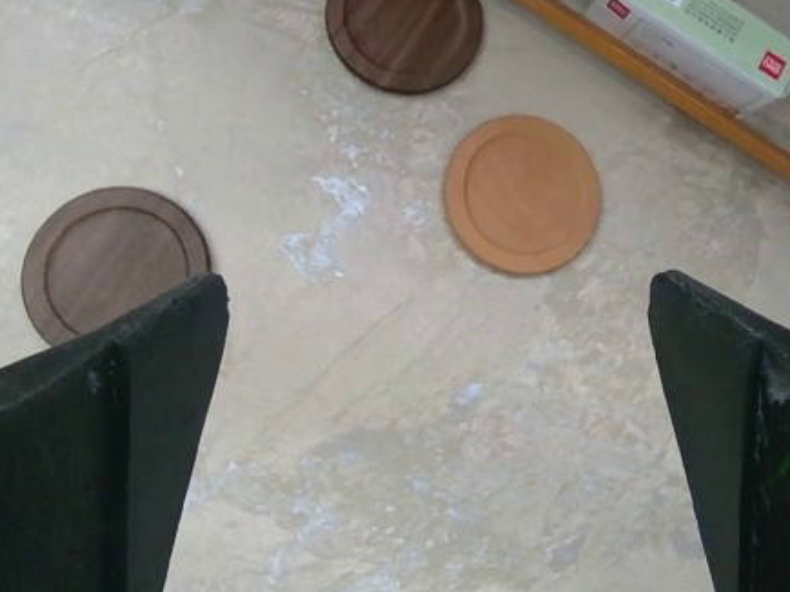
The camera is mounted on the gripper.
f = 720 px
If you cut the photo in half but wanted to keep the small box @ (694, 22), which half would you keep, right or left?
Right

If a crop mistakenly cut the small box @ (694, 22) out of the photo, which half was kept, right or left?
Left

